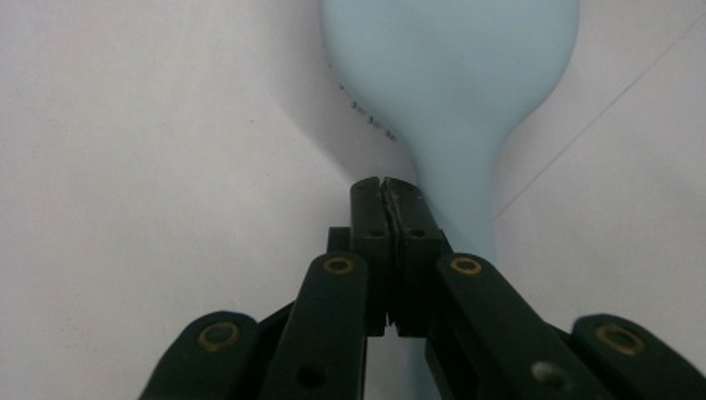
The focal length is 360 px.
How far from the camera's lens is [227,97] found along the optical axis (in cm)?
12.9

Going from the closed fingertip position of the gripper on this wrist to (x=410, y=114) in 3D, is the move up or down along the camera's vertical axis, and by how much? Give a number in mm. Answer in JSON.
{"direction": "up", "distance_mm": 26}

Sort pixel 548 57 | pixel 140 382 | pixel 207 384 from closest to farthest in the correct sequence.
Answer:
pixel 207 384
pixel 548 57
pixel 140 382

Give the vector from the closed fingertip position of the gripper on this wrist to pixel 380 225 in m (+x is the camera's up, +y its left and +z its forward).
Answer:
(0.001, 0.003, -0.032)

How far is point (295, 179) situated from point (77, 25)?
3.91 inches

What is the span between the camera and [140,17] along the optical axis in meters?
0.132

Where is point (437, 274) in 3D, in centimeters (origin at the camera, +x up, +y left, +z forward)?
(-1.5, -1.6, 7.1)

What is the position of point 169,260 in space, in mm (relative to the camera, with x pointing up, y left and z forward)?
(-21, 63, 123)

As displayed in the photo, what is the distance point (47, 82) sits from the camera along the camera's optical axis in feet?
0.427

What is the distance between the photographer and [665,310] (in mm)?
119

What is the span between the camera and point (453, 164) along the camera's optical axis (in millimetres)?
83

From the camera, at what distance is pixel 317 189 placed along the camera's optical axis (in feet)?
0.410

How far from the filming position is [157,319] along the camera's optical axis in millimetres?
122

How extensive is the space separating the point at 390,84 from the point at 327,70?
5.6 cm

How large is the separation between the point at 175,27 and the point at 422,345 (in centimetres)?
14.2

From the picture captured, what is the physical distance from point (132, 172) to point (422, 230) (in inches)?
4.17

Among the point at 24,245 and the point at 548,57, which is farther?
the point at 24,245

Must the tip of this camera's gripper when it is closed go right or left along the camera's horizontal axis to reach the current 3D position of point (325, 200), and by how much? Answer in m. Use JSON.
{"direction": "left", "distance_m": 0.018}

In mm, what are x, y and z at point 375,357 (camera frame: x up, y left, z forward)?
(-52, -8, 119)

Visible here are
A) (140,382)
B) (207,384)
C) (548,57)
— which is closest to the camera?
(207,384)

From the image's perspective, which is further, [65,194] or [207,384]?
[65,194]

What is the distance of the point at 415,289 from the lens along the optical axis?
0.251ft

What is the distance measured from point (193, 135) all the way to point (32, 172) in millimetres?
59

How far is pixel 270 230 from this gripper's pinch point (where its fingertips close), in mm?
39

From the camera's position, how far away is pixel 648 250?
0.121 metres

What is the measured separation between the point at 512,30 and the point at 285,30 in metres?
0.084
